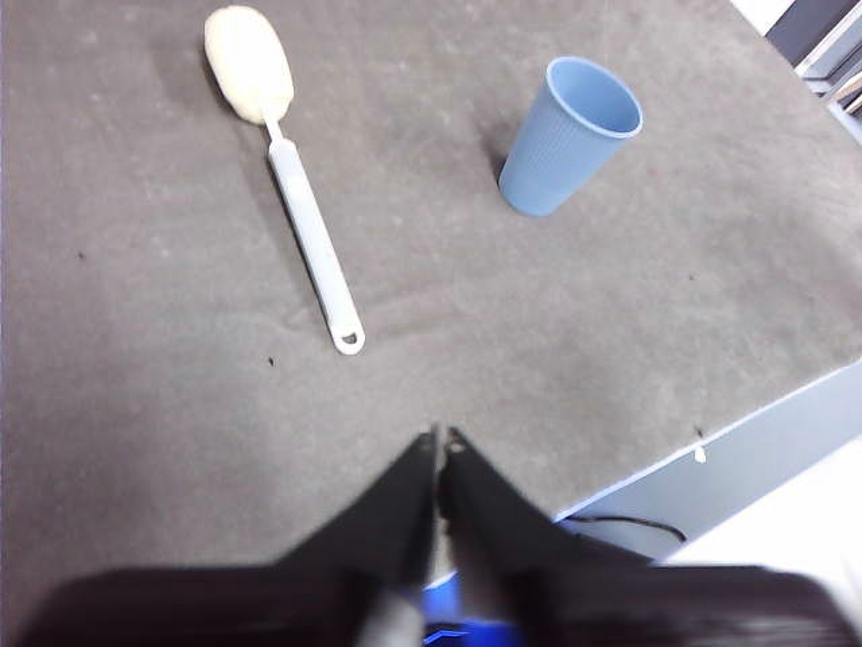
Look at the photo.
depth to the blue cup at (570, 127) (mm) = 441
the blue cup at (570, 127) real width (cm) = 7
